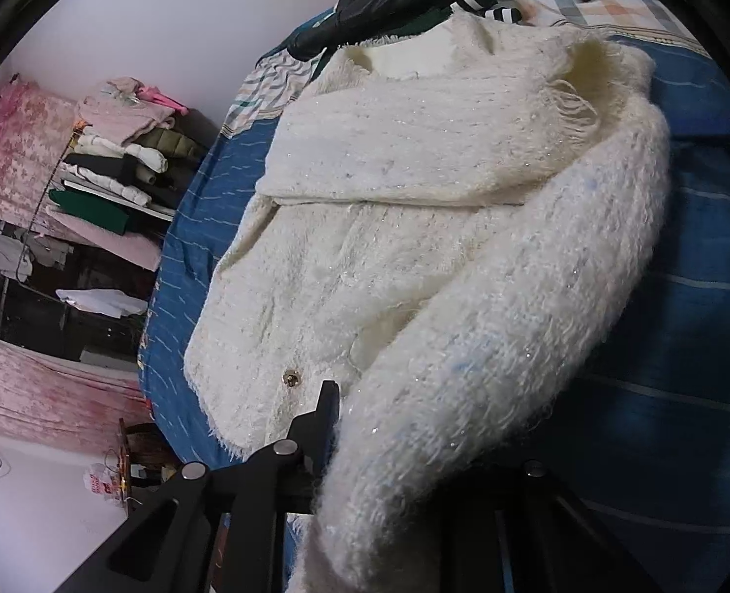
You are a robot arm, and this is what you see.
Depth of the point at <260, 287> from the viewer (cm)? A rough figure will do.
roughly 32 centimeters

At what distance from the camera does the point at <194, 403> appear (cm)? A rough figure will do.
roughly 39 centimeters

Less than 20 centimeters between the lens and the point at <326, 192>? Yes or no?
no

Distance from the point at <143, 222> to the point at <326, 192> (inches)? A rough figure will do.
roughly 65 inches

